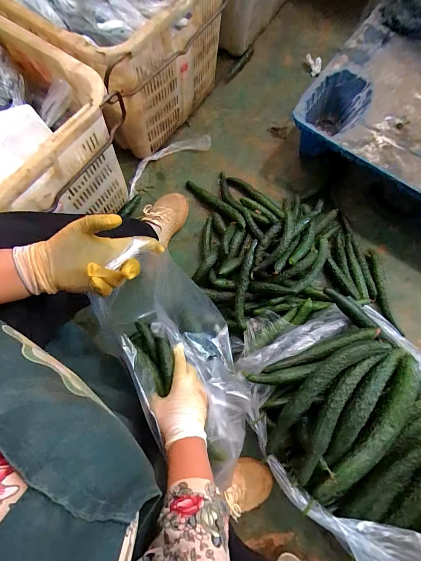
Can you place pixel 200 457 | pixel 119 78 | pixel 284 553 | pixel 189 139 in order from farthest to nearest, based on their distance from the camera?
pixel 189 139 → pixel 119 78 → pixel 284 553 → pixel 200 457

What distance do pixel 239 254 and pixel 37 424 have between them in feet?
2.020

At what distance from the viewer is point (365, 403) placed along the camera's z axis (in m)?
0.555

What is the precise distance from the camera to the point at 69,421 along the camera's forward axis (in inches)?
7.99

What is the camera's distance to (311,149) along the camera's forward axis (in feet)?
2.687

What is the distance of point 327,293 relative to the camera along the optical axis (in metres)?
0.615

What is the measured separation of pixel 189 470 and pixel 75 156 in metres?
0.577

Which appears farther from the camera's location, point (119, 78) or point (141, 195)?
point (141, 195)

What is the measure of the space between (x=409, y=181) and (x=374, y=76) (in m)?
0.339

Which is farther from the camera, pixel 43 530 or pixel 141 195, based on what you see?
pixel 141 195

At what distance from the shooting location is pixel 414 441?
0.585 metres

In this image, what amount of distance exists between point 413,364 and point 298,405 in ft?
0.861

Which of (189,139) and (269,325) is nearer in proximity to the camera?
(269,325)

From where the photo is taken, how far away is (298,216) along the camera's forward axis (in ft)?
2.578

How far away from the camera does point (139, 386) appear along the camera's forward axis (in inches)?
17.83

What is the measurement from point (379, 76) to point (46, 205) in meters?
0.902

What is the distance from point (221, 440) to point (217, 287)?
13.96 inches

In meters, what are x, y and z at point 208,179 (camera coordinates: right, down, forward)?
(-0.007, -0.310, 0.876)

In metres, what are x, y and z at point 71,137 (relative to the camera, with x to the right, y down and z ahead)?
(-0.241, -0.247, 0.494)

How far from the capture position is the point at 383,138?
2.464 ft

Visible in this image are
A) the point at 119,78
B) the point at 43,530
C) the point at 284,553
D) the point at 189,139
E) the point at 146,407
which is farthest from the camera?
the point at 189,139

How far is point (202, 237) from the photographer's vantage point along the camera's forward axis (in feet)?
2.720

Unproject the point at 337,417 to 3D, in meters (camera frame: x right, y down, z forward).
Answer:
(0.242, 0.261, 0.543)
